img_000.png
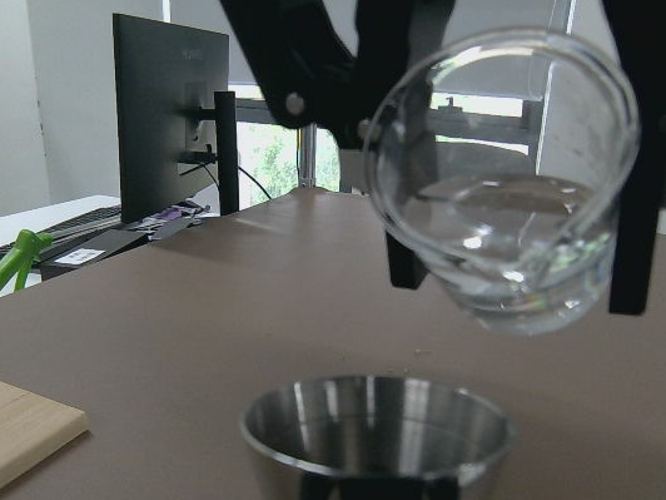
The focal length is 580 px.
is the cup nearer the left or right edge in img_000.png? right
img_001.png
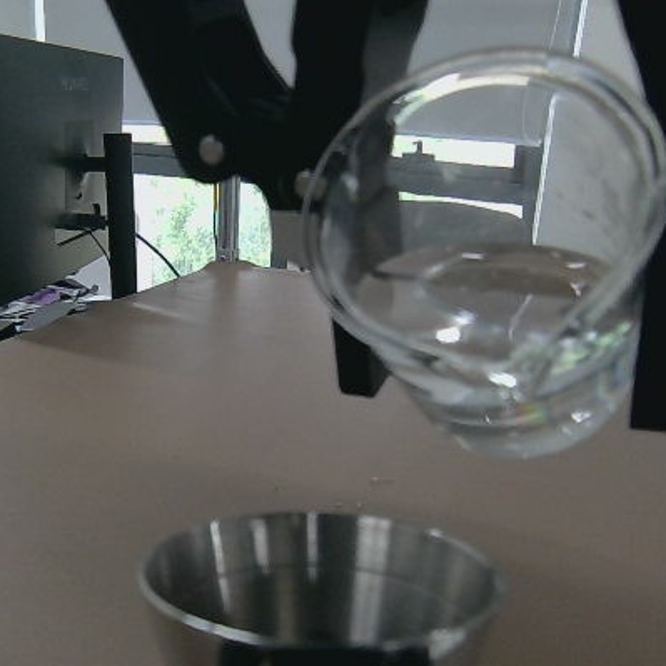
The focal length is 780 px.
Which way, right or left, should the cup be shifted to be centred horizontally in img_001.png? left
